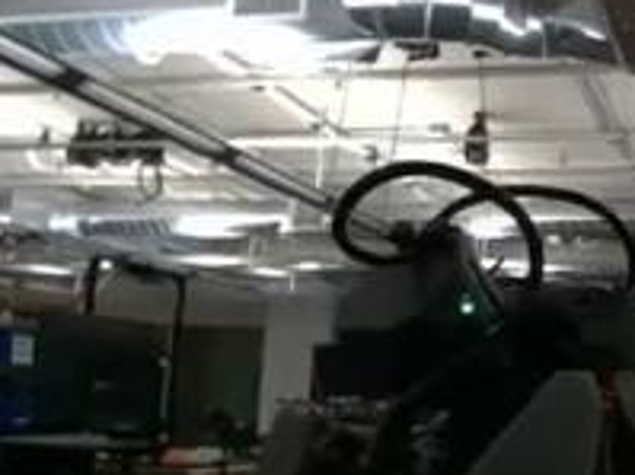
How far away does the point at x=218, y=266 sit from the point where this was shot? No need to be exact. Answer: 5.57 meters
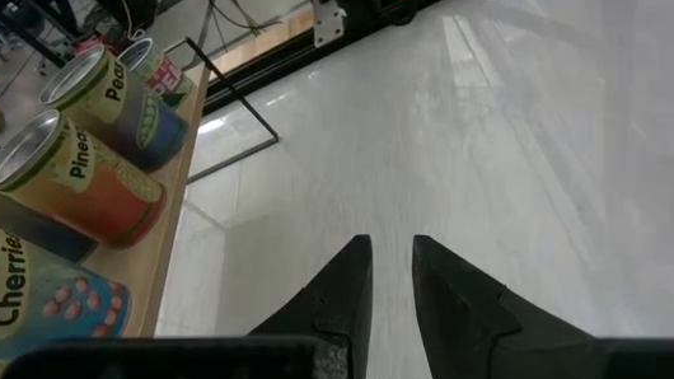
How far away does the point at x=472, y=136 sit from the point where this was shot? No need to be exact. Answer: 0.42 meters
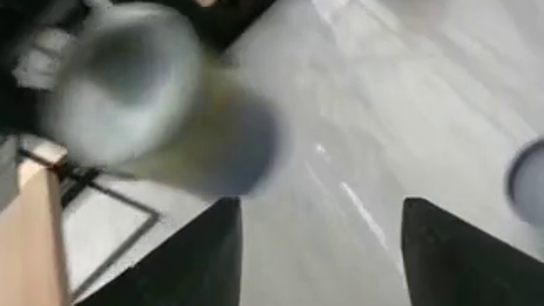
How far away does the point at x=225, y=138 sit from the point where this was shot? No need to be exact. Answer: 0.22 meters
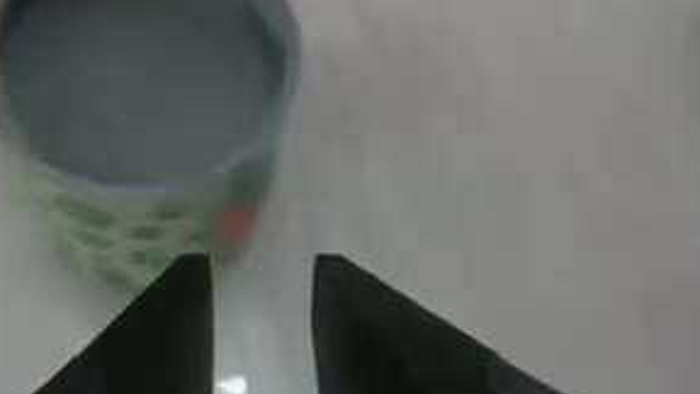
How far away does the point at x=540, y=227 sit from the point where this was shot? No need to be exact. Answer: 0.21 meters
